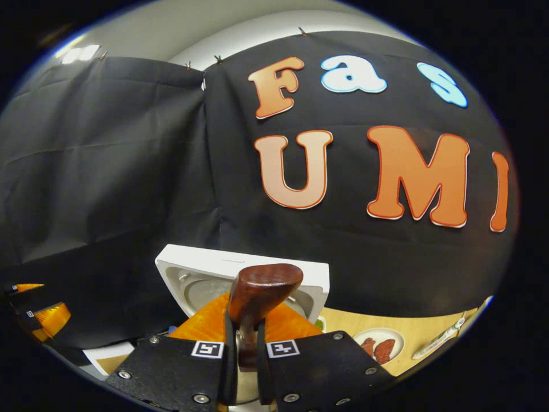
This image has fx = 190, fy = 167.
In the real scene, the spot at [365, 148] and the spot at [376, 118] are separated by 12.3 centimeters, point to point.
The distance from the spot at [114, 144] to the spot at [128, 101] is 25.1 centimeters.
The z-distance from the camera to the spot at [365, 148] is 48.3 centimeters.
